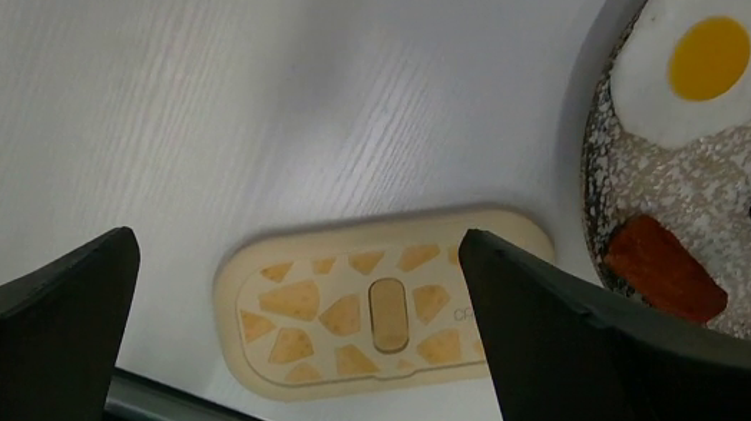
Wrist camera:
**Quick sanity check: is the speckled plate at pixel (x=701, y=188) closer than 10 cm to the end effector tips? True or false?**
false

